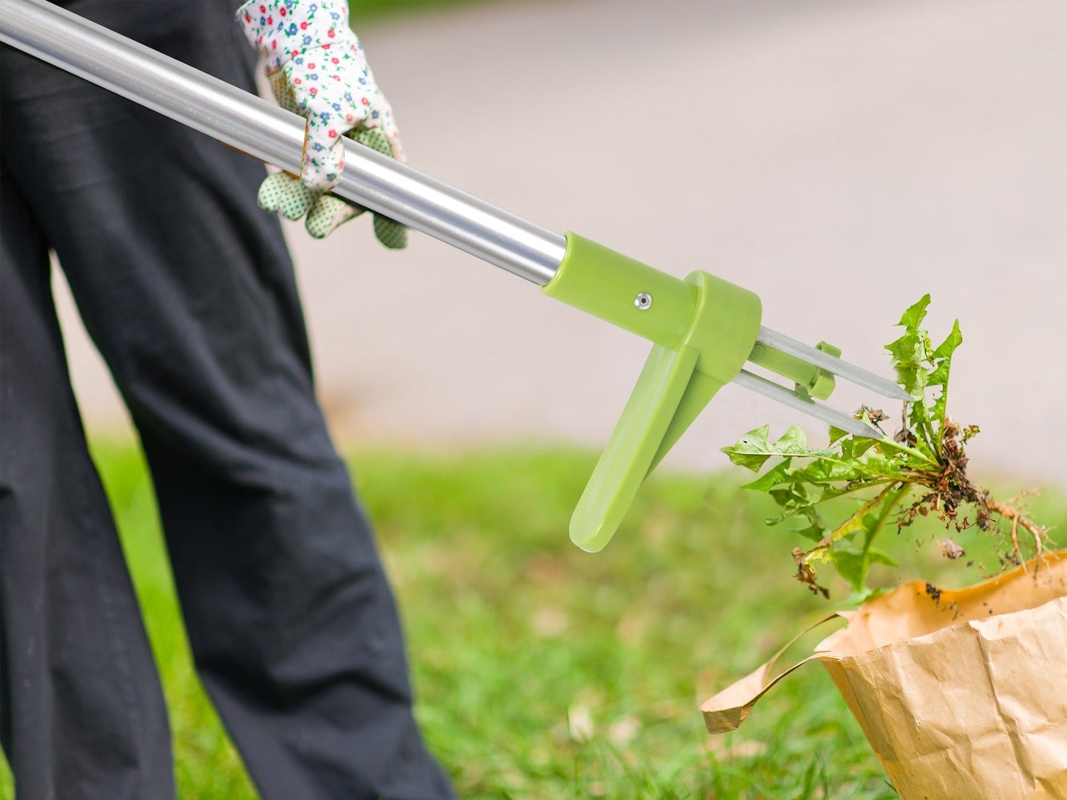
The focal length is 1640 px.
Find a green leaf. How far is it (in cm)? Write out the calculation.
Location: (943, 373)
Opposite edges: (940, 431), (954, 320)
Span in the image = √((954 − 940)² + (431 − 320)²) = 112 px
Actual span ≈ 6.4 cm
Distance from the camera = focal length × actual span / span in the image = 1640 × 6.4 / 112 = 93.7 cm
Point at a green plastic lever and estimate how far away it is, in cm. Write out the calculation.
Location: (670, 372)
Opposite edges: (606, 544), (670, 277)
Span in the image = √((670 − 606)² + (544 − 277)²) = 275 px
Actual span ≈ 15.3 cm
Distance from the camera = focal length × actual span / span in the image = 1640 × 15.3 / 275 = 91.2 cm
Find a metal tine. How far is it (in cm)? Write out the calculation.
Location: (832, 364)
Opposite edges: (760, 333), (911, 398)
Span in the image = √((911 − 760)² + (398 − 333)²) = 164 px
Actual span ≈ 9.3 cm
Distance from the camera = focal length × actual span / span in the image = 1640 × 9.3 / 164 = 93.0 cm
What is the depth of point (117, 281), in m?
1.066
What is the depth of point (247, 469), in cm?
112.6
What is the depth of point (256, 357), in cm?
112.7
